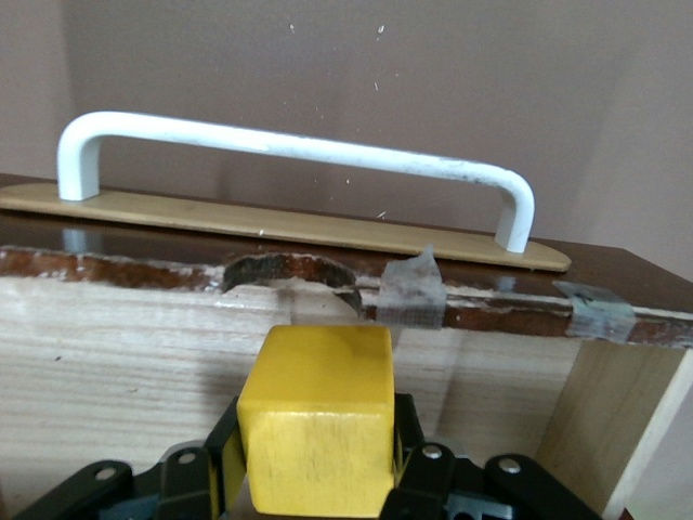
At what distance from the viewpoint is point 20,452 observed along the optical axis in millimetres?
205

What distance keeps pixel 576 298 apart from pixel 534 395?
0.111 meters

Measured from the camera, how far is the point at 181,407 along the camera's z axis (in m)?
0.200

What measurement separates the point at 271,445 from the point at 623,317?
0.364 ft

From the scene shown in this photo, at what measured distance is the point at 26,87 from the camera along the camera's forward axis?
254 millimetres

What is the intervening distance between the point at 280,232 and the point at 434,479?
0.264 ft

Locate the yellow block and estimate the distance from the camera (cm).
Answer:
[317, 418], 12.3 cm

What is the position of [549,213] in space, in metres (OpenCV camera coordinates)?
(0.150, -0.036, 0.313)

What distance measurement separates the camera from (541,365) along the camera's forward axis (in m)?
0.207

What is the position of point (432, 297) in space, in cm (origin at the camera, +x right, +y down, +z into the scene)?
(2.3, 1.0, 11.4)

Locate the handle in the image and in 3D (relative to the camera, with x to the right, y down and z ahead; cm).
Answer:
[292,146], at (-1.7, -3.6, 13.0)

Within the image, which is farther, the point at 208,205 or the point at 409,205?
the point at 409,205

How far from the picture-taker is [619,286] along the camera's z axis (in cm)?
13.9

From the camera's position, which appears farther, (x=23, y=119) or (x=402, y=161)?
(x=23, y=119)

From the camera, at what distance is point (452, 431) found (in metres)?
0.218

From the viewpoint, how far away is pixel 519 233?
145mm

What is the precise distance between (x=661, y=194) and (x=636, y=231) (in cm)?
3.1

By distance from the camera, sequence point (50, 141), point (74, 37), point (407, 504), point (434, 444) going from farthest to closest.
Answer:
point (50, 141), point (74, 37), point (434, 444), point (407, 504)

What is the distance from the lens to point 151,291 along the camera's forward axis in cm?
17.7
